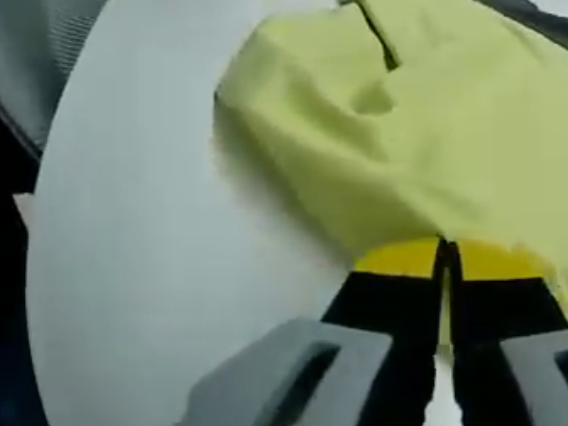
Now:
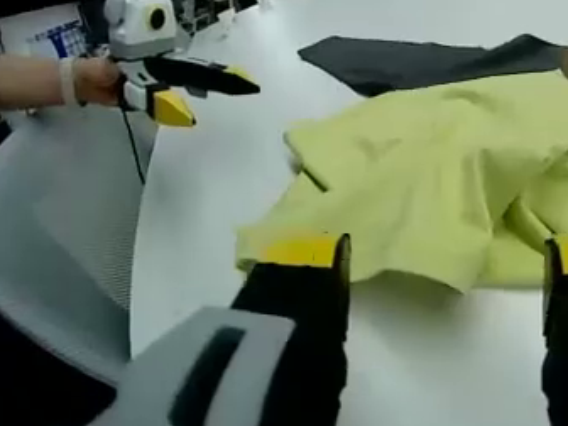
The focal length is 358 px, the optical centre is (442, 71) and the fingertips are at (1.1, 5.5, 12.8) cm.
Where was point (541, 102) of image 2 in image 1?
out of view
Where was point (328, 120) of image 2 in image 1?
out of view
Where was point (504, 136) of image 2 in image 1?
[542, 88]
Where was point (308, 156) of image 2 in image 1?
out of view
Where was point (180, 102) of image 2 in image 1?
out of view
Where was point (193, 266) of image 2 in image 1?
[186, 32]
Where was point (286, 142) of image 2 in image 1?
out of view
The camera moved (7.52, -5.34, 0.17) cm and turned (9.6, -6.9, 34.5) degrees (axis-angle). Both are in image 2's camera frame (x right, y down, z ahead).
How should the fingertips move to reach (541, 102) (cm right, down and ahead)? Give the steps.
Same point in image 1: out of view, so can't triangulate
Depth by eye ≈ 29.9 cm
Right of the camera ≈ 8.5 cm
Down from the camera ≈ 2.7 cm
Offset = (right, down, depth) - fingertips = (8.5, 2.7, 29.9) - (1.1, 5.5, 12.8) = (7.4, -2.8, 17.1) cm
Is that point where the fingertips would close? no
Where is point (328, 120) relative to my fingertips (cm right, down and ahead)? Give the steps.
Same point in image 1: out of view, so can't triangulate
Depth by eye ≈ 32.8 cm
Right of the camera ≈ -10.9 cm
Down from the camera ≈ 4.8 cm
Offset = (right, down, depth) - fingertips = (-10.9, 4.8, 32.8) - (1.1, 5.5, 12.8) = (-12.0, -0.7, 20.0) cm
Is that point where the fingertips would close? no
